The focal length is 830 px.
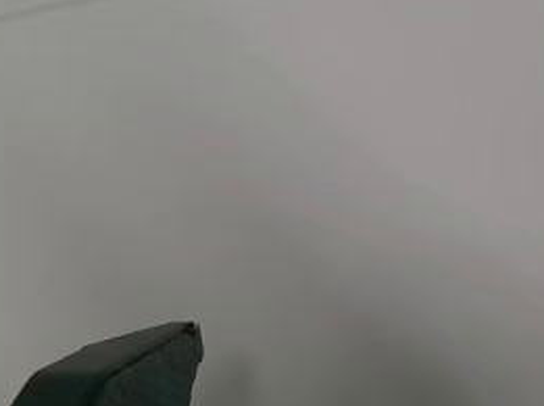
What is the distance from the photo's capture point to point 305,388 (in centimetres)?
12.6

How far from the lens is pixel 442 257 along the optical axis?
0.460 ft

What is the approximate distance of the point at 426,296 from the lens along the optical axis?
0.135 m

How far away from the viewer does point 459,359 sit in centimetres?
12.6

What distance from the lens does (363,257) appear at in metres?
0.142

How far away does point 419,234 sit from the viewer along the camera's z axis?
0.144 metres
